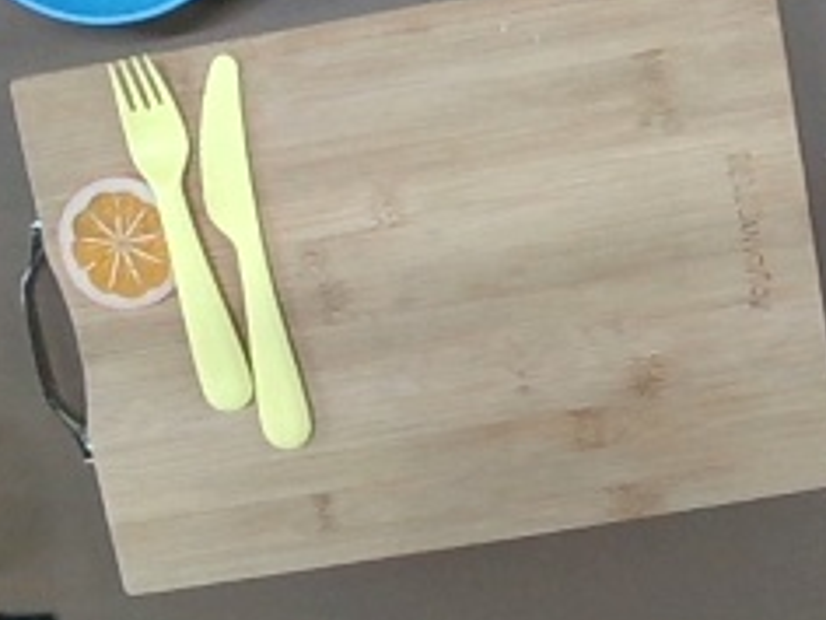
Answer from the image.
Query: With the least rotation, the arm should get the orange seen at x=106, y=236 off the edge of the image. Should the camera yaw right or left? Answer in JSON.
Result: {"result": "right"}
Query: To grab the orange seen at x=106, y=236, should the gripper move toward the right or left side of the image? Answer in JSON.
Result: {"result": "left"}
